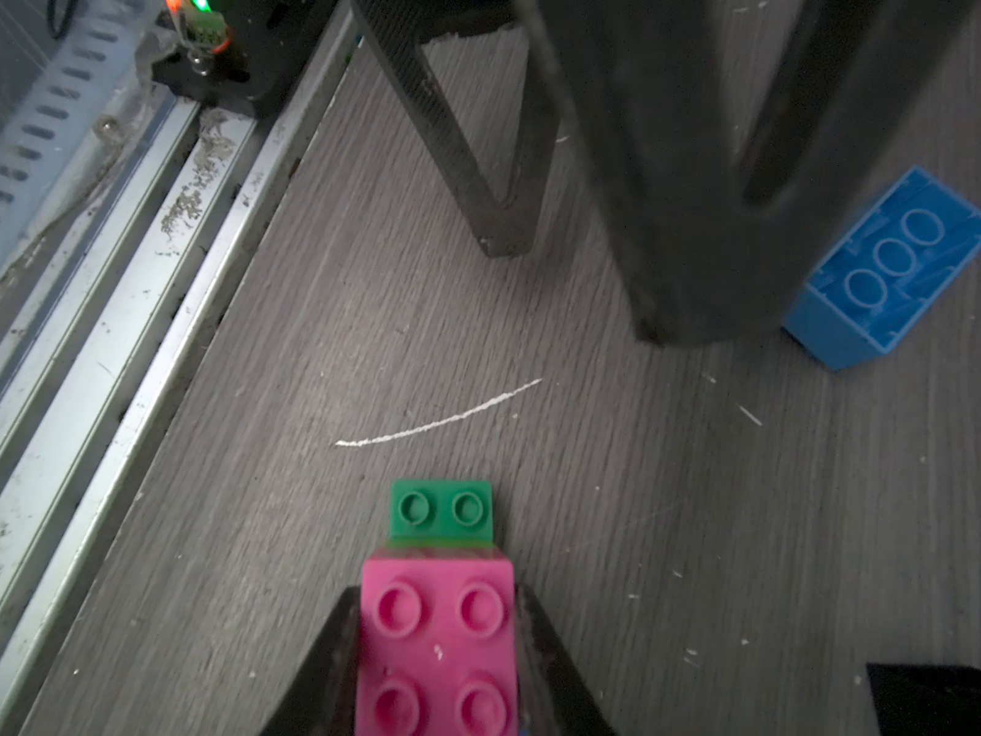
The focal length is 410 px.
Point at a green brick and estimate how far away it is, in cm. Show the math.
Position in the image: (442, 510)
Endpoints: (389, 513), (492, 514)
Apparent size = √((492 - 389)² + (514 - 513)²) = 103 px
Actual size ≈ 3.1 cm
Distance = focal length · actual size / apparent size = 410 · 3.1 / 103 = 12.3 cm
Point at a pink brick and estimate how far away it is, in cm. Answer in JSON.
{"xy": [436, 636], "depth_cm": 8.3}
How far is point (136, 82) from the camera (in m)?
0.20
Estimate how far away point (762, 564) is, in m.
0.14
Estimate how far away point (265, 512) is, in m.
0.15
